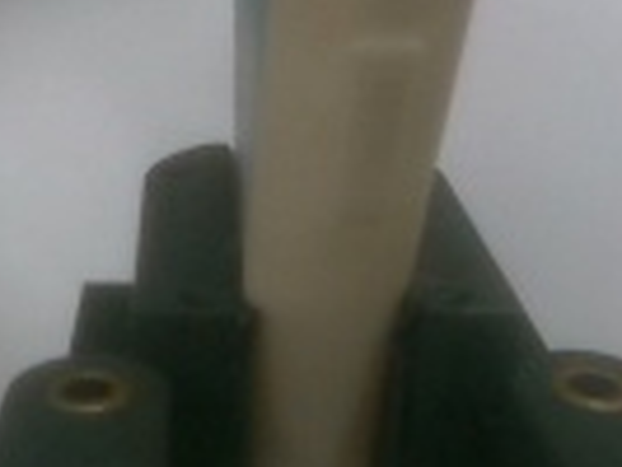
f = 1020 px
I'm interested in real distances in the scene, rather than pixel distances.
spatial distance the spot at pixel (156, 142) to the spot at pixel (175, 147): 0.6 cm
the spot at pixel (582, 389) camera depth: 7.7 cm
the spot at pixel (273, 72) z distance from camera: 7.1 cm
